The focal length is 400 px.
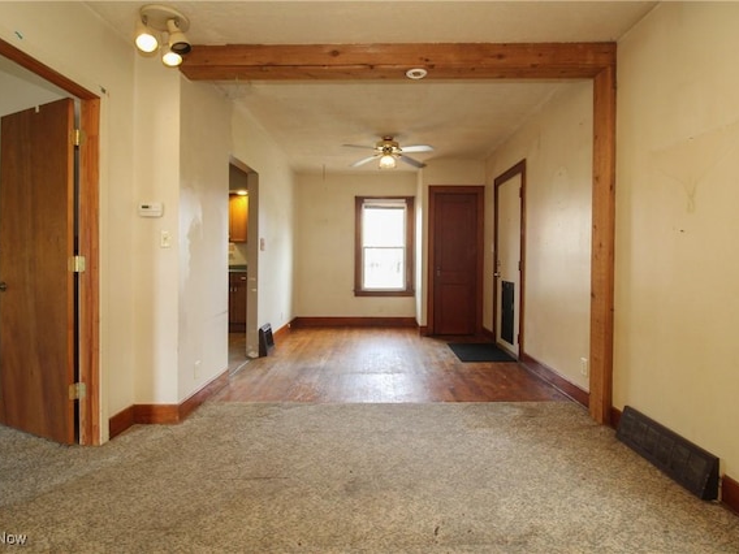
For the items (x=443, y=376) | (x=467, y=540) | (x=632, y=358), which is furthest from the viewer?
(x=443, y=376)

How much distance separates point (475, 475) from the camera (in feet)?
6.93

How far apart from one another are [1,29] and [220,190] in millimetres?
1794

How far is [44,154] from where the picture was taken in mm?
2449

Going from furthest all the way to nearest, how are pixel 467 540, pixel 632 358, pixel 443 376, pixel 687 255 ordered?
pixel 443 376 > pixel 632 358 > pixel 687 255 > pixel 467 540

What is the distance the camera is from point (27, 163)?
2503 millimetres

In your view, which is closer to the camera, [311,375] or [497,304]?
[311,375]

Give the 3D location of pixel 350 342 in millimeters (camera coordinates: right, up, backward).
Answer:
(-268, -930, -5677)

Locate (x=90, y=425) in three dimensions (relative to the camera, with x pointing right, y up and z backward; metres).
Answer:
(-1.70, -0.91, -2.45)

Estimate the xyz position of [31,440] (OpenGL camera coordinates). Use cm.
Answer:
(-210, -102, -250)

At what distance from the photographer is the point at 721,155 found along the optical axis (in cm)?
189

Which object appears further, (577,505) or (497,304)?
(497,304)

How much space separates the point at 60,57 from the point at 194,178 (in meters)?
1.03

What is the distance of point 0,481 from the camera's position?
6.67 feet

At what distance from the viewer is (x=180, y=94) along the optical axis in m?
2.77

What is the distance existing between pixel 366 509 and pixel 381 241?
225 inches

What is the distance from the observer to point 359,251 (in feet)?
23.6

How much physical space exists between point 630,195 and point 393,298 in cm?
489

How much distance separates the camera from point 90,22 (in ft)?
7.71

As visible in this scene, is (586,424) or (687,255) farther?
(586,424)

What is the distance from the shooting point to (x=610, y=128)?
2692 mm

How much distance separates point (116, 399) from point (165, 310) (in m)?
0.64

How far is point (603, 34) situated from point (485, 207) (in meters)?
3.42
